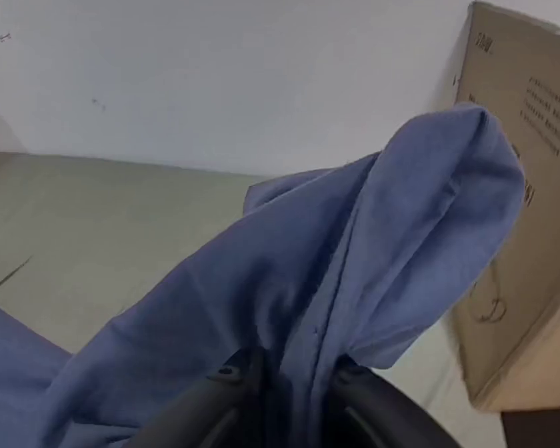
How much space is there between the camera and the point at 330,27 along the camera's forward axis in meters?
0.752

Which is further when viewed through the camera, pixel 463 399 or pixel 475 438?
pixel 463 399

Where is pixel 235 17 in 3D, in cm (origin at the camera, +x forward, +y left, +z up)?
(76.9, 10.2, 46.5)

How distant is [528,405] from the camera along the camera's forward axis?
466 mm

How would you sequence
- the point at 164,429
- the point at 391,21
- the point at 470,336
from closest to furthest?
1. the point at 164,429
2. the point at 470,336
3. the point at 391,21

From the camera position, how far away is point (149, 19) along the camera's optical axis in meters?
0.791

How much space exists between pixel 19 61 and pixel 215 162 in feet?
2.282

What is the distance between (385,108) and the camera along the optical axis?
33.21 inches

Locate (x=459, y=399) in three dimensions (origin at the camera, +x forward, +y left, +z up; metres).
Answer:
(0.504, -0.272, -0.274)

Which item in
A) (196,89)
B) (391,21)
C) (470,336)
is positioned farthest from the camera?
(196,89)

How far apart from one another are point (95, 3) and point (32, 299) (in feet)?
2.361

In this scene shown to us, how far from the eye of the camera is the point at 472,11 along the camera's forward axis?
671 mm

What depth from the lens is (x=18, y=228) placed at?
76.8cm

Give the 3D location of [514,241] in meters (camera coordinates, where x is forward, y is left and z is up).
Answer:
(0.475, -0.334, -0.030)

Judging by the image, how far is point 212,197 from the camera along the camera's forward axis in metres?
0.906

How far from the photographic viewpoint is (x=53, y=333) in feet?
1.836

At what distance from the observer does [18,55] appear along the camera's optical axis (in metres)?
0.884

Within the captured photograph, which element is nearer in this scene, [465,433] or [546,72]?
[546,72]

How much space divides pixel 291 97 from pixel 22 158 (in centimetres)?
90.0

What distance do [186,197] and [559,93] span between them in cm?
78.7

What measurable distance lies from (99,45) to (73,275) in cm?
59.4

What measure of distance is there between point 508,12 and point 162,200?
866mm

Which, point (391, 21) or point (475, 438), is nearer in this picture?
point (475, 438)
